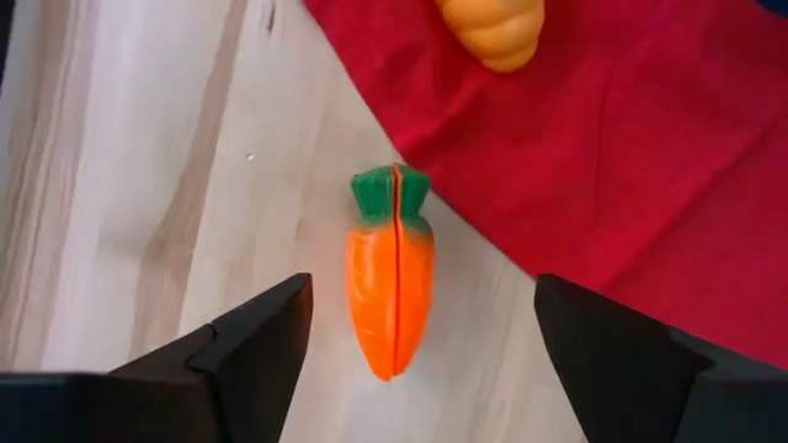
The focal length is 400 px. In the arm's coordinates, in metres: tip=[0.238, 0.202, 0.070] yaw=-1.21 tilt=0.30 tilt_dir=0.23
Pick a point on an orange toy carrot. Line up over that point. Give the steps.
Orange toy carrot: at (389, 244)
Where the gripper would land: (417, 267)
Error right in the picture ≈ -0.012 m
Error up in the picture ≈ 0.009 m
Picture right, in the arm's axes = (cos(yaw), sin(yaw)) = (cos(-1.21), sin(-1.21)) = (0.353, -0.936)
Picture up, in the arm's axes = (-sin(yaw), cos(yaw)) = (0.936, 0.353)
Move = error right · picture right + error up · picture up = -0.012 · (0.353, -0.936) + 0.009 · (0.936, 0.353) = (0.004, 0.014) m
New position = tip + move = (0.238, 0.202) + (0.004, 0.014) = (0.242, 0.216) m
Distance to move = √(0.004² + 0.014²) = 0.015 m
Lined up before moving (within 0.02 m)? 0.015 < 0.02, so yes
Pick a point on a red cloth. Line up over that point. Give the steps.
Red cloth: at (606, 155)
Where the gripper would land: (417, 267)
Error right in the picture ≈ 0.094 m
Error up in the picture ≈ 0.048 m
Picture right, in the arm's axes = (cos(yaw), sin(yaw)) = (cos(-1.21), sin(-1.21)) = (0.353, -0.936)
Picture up, in the arm's axes = (-sin(yaw), cos(yaw)) = (0.936, 0.353)
Move = error right · picture right + error up · picture up = 0.094 · (0.353, -0.936) + 0.048 · (0.936, 0.353) = (0.078, -0.071) m
New position = tip + move = (0.238, 0.202) + (0.078, -0.071) = (0.316, 0.131) m
Distance to move = √(0.078² + (-0.071)²) = 0.105 m
Lined up before moving (within 0.02 m)? 0.105 ≥ 0.02, so no
